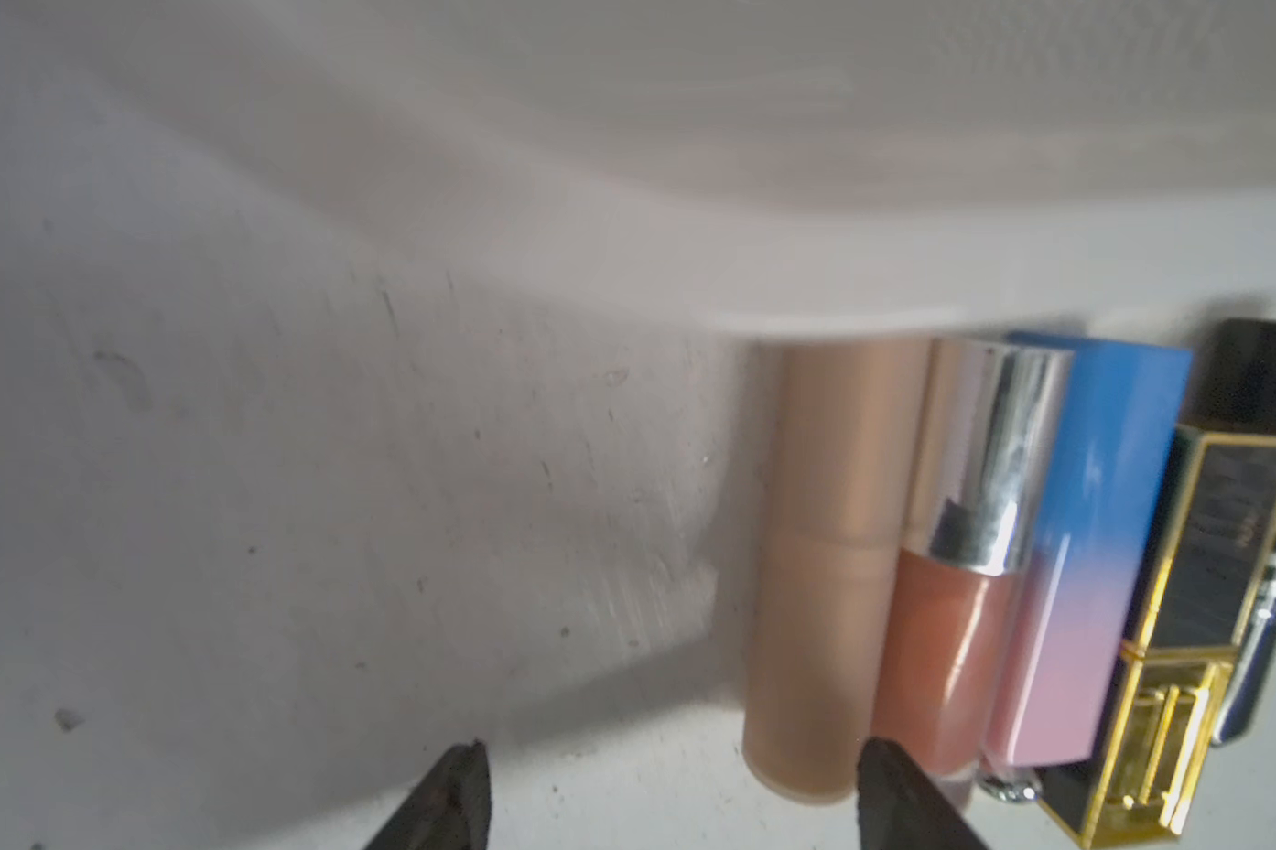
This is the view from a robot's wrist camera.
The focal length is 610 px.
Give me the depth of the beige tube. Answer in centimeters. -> It's roughly 9.8 cm from the lens.
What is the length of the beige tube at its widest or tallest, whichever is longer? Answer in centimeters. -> Roughly 7.2 cm.
